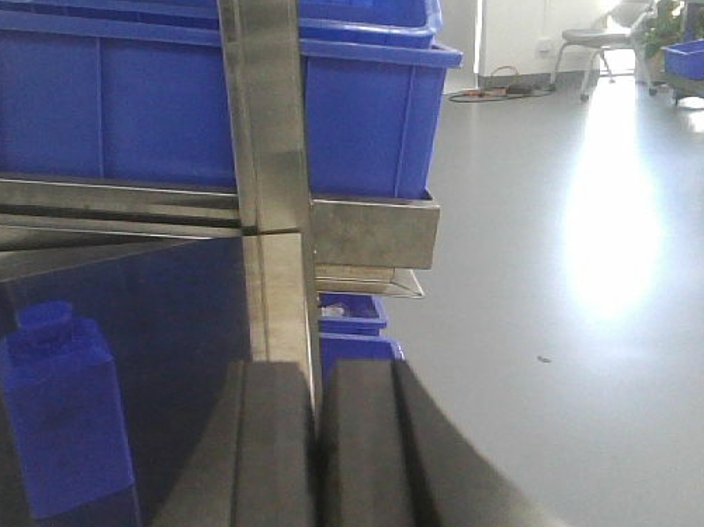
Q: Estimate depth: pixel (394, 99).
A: 2 feet
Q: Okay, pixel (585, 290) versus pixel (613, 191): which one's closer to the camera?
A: pixel (585, 290)
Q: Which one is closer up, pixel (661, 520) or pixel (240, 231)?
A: pixel (240, 231)
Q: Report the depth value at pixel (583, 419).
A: 5 feet
